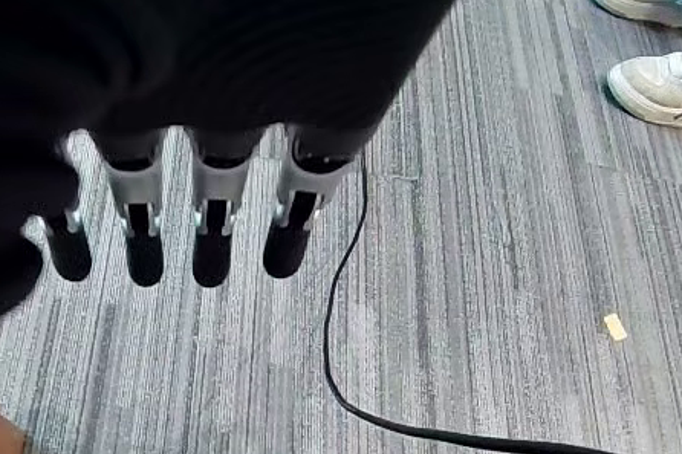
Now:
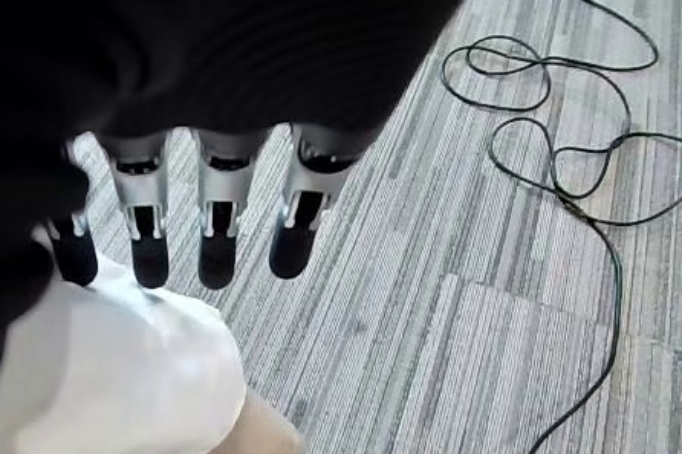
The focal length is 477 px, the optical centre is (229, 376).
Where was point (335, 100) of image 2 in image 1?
on the gripper
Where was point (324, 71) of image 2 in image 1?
on the gripper
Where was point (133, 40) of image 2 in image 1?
on the gripper
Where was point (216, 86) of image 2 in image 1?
on the gripper
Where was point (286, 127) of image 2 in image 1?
on the gripper
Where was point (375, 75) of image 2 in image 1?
on the gripper
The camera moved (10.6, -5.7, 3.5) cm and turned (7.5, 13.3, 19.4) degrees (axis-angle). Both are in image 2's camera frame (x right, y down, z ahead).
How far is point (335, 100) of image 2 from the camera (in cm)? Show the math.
Same point in image 1: it moves with the camera, so can't triangulate
Depth ≈ 5.7 cm
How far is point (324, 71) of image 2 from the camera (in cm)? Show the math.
Same point in image 1: it moves with the camera, so can't triangulate
Depth ≈ 5.5 cm
